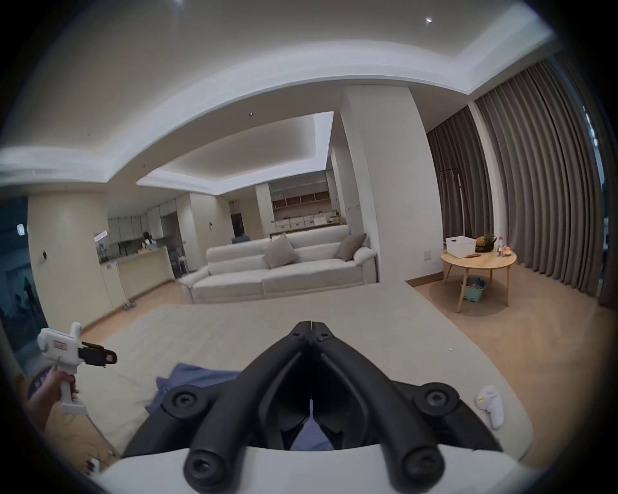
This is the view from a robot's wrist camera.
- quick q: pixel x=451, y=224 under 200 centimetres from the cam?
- no
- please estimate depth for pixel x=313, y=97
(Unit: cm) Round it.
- 165 centimetres
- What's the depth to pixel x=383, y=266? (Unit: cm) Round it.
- 181 centimetres
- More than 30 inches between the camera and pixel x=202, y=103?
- yes
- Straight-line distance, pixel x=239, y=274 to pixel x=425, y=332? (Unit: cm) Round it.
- 239 centimetres
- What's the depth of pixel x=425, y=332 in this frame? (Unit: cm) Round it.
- 55 centimetres
